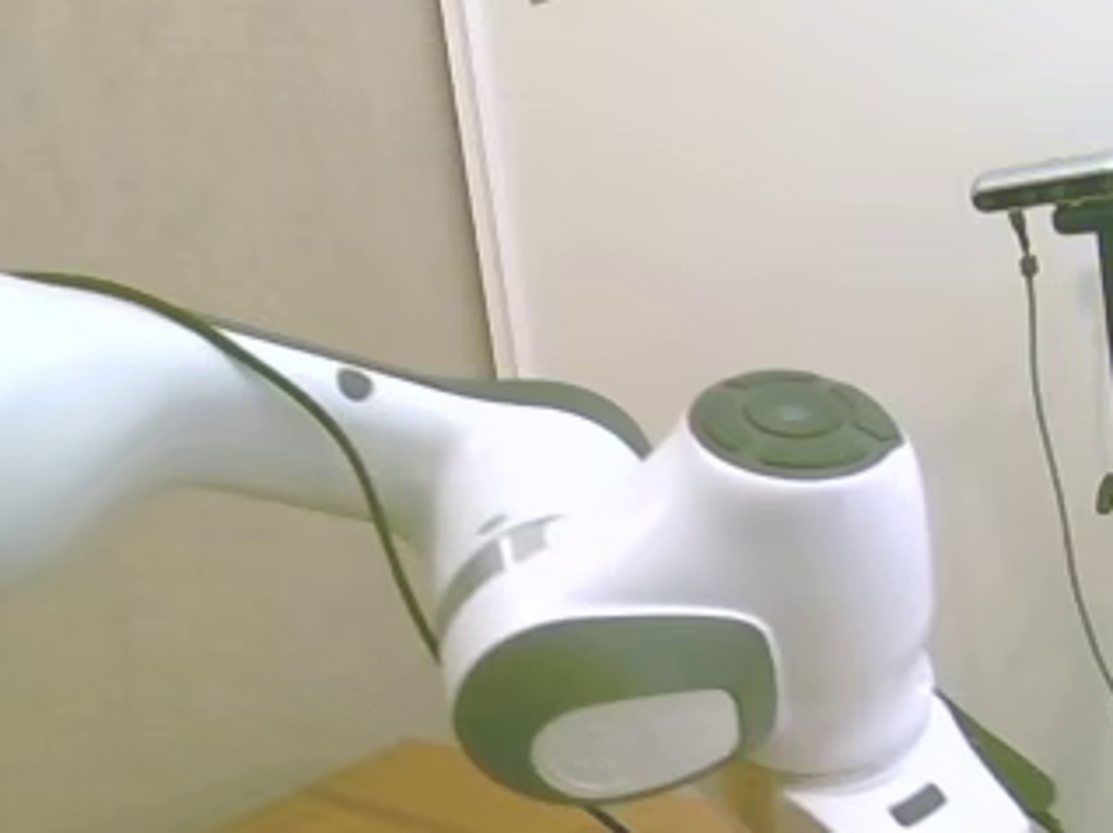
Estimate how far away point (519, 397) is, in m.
0.54
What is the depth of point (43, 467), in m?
0.38
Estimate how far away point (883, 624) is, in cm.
46.2
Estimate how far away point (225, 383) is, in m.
0.47
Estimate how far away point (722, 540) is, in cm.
43.9
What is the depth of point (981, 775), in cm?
51.4
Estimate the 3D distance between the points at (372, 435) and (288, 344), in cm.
4.4
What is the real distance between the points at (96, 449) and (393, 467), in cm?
13.9
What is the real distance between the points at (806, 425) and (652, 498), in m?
0.06
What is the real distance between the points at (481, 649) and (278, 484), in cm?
11.5
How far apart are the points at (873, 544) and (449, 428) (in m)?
0.17
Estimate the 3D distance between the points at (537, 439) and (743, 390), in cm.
9.2
